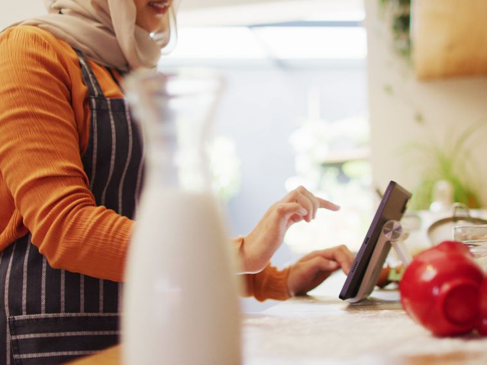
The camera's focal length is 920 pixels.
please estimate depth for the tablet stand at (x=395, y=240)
4.4 ft
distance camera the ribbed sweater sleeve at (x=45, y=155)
3.8 ft
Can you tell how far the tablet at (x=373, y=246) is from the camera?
4.4 ft
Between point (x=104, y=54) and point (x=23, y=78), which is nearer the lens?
point (x=23, y=78)
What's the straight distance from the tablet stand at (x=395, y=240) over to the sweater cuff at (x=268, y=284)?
0.9 ft
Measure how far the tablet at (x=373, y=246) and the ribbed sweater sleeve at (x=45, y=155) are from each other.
1.6 ft
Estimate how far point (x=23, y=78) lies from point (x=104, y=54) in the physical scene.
0.8 ft
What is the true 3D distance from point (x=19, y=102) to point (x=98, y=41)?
0.8 ft
